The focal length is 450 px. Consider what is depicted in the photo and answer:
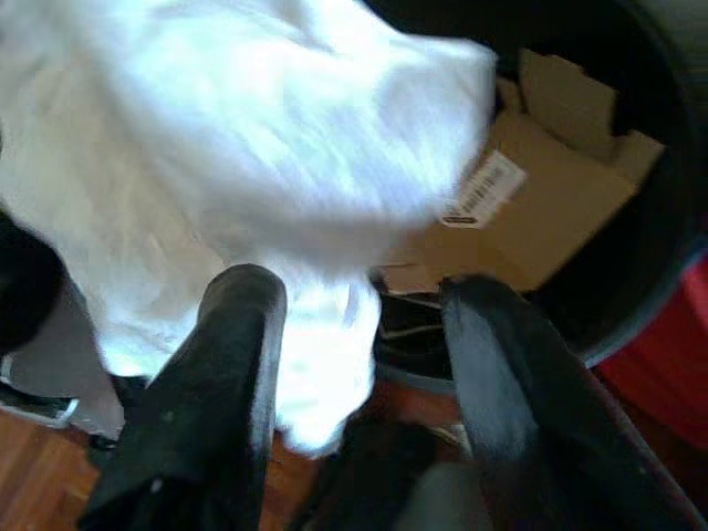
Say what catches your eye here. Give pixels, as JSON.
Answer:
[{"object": "blurred white sheet", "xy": [222, 145]}]

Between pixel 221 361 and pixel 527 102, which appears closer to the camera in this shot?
pixel 221 361

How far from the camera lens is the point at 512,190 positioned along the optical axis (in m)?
0.394

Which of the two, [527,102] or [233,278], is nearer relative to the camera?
[233,278]

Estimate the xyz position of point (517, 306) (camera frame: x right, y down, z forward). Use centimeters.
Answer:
(2.9, 0.8, 7.9)

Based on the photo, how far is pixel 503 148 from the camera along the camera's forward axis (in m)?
0.401

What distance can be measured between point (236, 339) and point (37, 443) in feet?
2.448

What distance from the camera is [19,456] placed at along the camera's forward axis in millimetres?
627

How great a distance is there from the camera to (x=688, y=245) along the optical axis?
0.836 ft

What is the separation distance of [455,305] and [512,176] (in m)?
0.337

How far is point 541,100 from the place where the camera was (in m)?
0.382

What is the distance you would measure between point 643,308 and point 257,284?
0.803ft

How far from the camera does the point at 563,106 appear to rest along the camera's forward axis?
0.367 meters

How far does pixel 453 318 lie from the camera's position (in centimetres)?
9.6

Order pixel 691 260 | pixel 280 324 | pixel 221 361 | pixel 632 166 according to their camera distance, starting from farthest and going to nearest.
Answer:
pixel 632 166 > pixel 691 260 > pixel 280 324 > pixel 221 361

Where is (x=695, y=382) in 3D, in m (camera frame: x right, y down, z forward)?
(0.291, 0.102, 0.380)

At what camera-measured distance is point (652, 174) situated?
0.315 m

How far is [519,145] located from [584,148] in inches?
2.11
